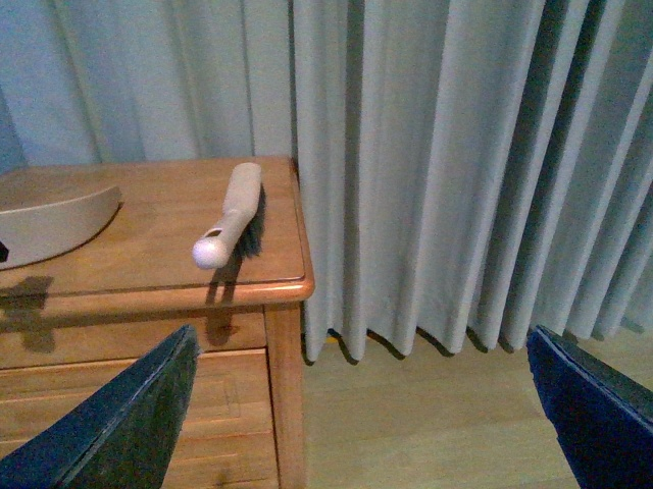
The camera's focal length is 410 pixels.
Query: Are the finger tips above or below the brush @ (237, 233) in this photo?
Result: In the photo, the finger tips are below the brush @ (237, 233).
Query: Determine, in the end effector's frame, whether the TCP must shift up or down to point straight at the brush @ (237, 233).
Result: Shift down.
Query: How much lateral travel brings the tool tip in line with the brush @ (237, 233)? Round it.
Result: Roughly 9 centimeters left.
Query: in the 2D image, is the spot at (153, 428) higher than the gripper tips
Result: No.
